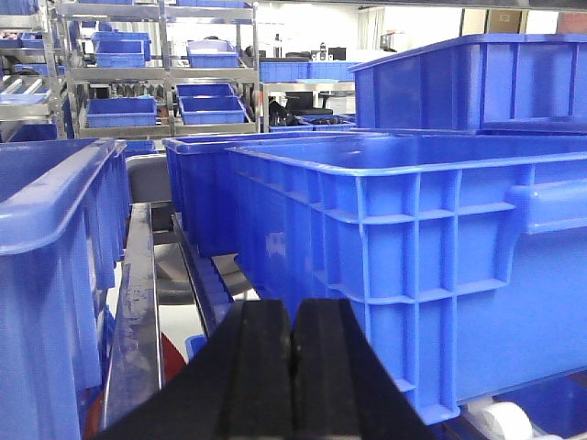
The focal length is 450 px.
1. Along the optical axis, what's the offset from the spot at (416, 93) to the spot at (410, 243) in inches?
-27.3 inches.
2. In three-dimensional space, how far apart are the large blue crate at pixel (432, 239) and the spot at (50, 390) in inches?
8.1 inches.
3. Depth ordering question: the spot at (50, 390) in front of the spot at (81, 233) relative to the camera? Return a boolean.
True
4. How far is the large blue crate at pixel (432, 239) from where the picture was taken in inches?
10.2 inches.
